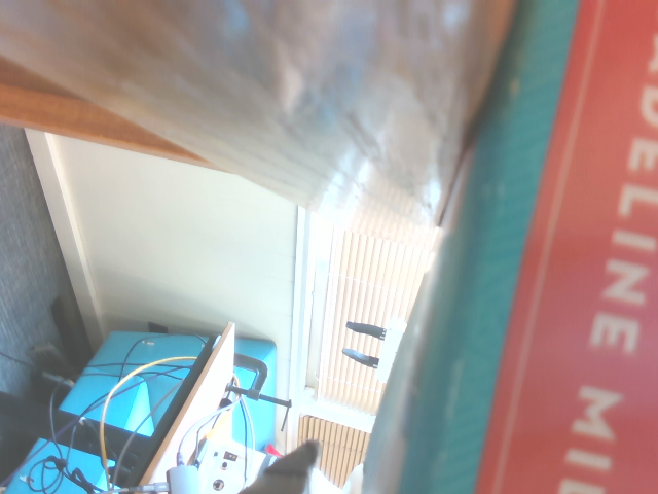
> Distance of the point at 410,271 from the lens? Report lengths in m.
2.21
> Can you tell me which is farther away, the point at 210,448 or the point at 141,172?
point at 141,172
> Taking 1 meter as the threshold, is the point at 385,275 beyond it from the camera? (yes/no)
yes
